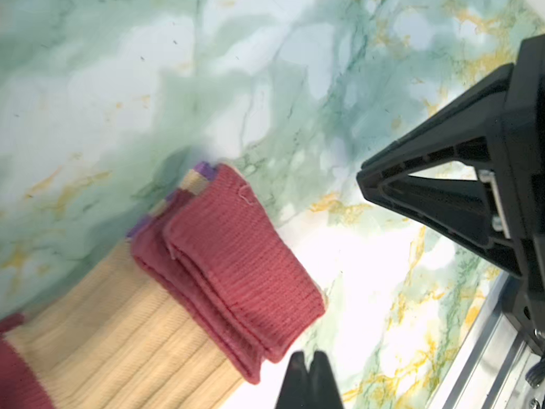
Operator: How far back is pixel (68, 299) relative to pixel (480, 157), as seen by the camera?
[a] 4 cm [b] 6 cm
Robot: [a] 4 cm
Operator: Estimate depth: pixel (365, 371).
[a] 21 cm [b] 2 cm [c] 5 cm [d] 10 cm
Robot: [a] 21 cm
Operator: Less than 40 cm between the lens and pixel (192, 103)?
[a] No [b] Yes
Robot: [b] Yes
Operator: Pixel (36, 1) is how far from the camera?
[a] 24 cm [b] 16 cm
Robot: [b] 16 cm
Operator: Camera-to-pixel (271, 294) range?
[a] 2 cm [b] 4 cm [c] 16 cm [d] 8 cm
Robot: [c] 16 cm
